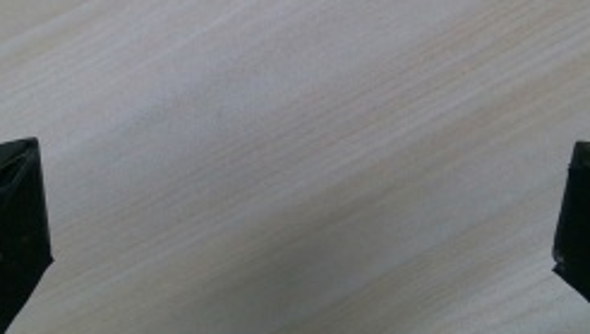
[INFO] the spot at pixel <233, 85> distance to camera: 0.17 m.
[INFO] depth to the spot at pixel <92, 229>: 0.16 m.
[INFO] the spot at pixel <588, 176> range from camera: 0.09 m.
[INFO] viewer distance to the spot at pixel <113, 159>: 0.16 m.
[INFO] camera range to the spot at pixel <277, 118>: 0.17 m.
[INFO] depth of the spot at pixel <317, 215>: 0.16 m.
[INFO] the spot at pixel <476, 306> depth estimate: 0.16 m.
